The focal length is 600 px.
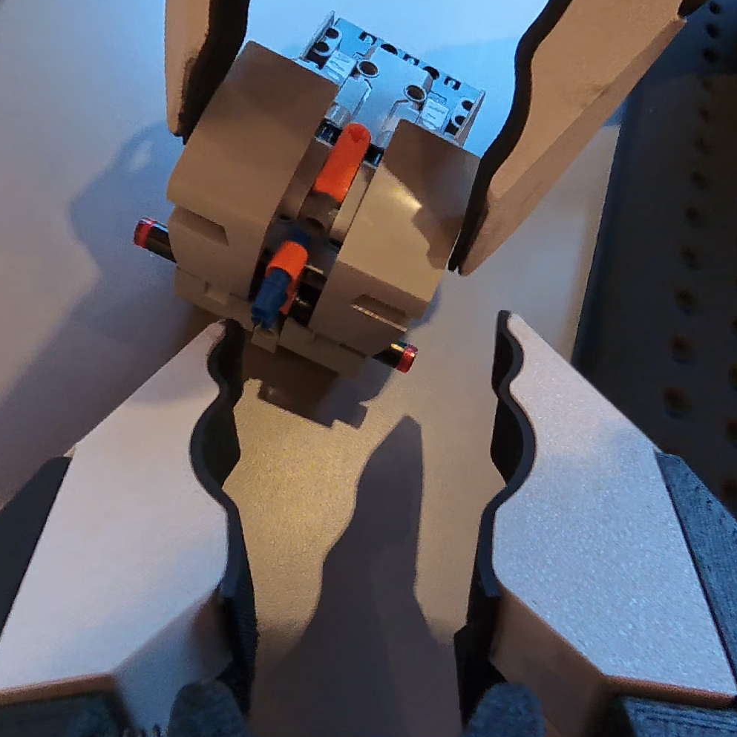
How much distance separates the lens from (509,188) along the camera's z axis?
124mm

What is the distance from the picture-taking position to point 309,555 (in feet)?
0.528

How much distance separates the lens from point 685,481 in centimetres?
8.6

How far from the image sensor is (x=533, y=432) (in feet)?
0.312

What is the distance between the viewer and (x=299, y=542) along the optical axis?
16.1 cm

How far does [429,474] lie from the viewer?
0.180 m

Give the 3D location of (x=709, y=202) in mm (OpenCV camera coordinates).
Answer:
(136, -65, 238)

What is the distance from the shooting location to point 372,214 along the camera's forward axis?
0.137 metres

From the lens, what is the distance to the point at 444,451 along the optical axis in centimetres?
18.5

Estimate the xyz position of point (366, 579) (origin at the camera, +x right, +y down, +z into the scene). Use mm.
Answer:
(0, 58, 162)

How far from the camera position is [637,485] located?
85 mm
